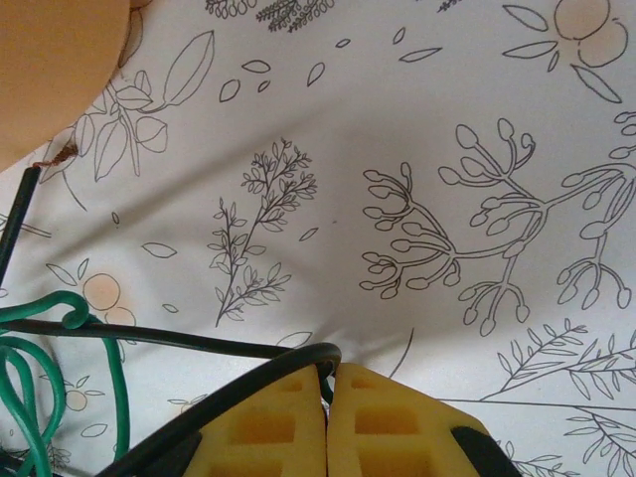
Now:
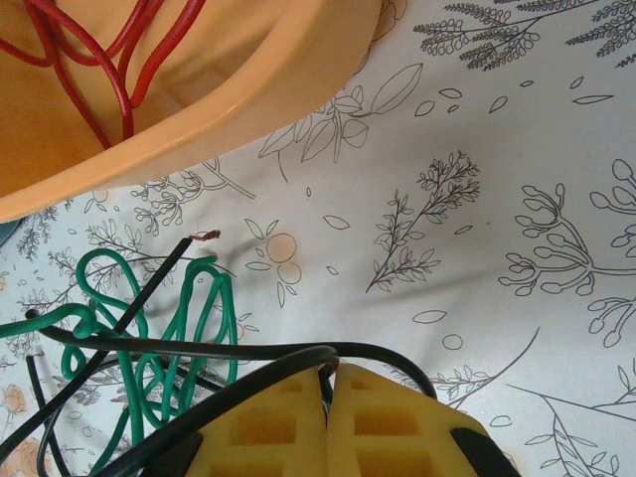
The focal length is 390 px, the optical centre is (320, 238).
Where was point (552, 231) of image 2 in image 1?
[406, 219]
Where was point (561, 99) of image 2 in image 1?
[387, 59]
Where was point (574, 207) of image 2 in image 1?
[424, 187]
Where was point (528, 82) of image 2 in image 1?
[344, 42]
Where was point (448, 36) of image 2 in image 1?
out of view
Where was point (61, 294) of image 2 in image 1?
out of view
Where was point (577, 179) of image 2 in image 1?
[422, 154]
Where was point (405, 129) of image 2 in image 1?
[213, 121]
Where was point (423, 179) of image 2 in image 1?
[249, 180]
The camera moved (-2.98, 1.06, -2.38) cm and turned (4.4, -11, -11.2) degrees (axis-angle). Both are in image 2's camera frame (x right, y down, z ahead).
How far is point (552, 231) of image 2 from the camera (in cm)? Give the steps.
In image 1: (406, 219)
Lens distortion: small
Corrected for the turn = (406, 219) rotated by (-4.4, 11, 11.2) degrees = (488, 274)
Parallax in x = 488 − 552 = -64 px
Pixels from centre = 488 − 320 = 168 px
Depth = (focal length × move right − pixels from centre × move ahead) / parallax = (390 × (-2.98) − 168 × (-2.38)) / (-64) = (-1162.2 − (-399.84)) / (-64) = -762.36 / (-64) = 11.9 cm
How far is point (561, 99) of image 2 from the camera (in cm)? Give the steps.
In image 1: (387, 59)
Lens distortion: small
Corrected for the turn = (387, 59) rotated by (-4.4, 11, 11.2) degrees = (496, 108)
Parallax in x = 496 − 561 = -65 px
Pixels from centre = 496 − 320 = 176 px
Depth = (focal length × move right − pixels from centre × move ahead) / parallax = (390 × (-2.98) − 176 × (-2.38)) / (-65) = (-1162.2 − (-418.88)) / (-65) = -743.32 / (-65) = 11.4 cm
